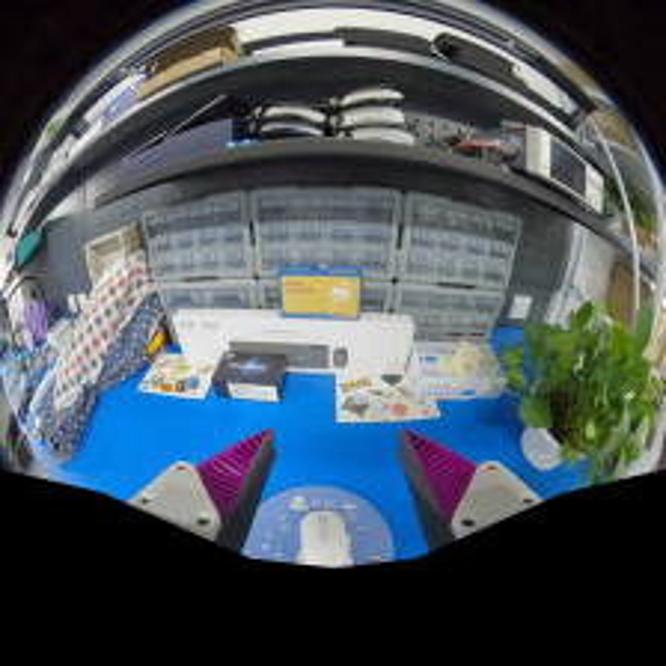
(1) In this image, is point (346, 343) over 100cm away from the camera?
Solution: no
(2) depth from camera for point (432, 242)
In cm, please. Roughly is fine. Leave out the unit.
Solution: 47
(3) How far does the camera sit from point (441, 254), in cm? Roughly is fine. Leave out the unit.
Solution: 48
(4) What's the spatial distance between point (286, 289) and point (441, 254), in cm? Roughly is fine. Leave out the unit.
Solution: 31
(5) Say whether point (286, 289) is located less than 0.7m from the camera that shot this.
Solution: yes
